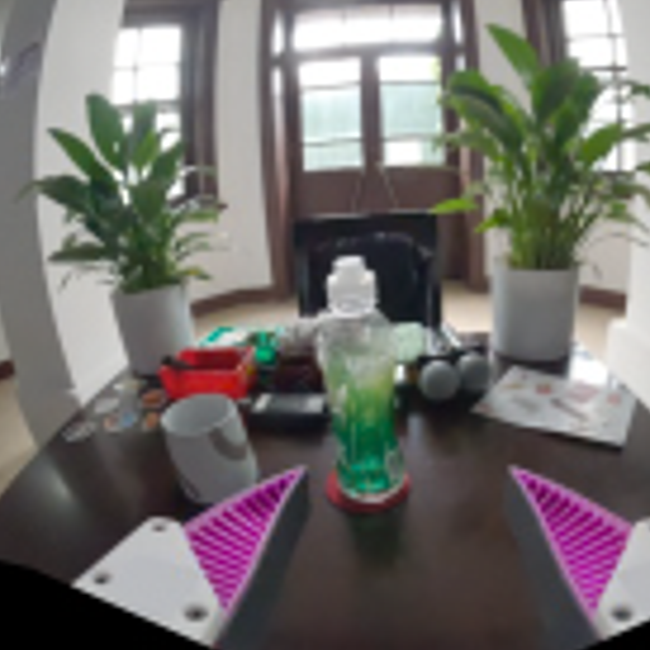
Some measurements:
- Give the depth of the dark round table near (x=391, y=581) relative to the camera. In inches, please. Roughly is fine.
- Roughly 11 inches.
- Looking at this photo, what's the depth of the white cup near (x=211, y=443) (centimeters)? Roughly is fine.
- The camera is 38 centimeters from the white cup near (x=211, y=443).
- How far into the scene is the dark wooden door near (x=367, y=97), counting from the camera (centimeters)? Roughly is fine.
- It's 313 centimeters away.
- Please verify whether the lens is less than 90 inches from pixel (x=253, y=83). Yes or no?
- no
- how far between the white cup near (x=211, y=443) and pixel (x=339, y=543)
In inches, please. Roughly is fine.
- Approximately 6 inches.
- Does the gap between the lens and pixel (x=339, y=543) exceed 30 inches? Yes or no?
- no
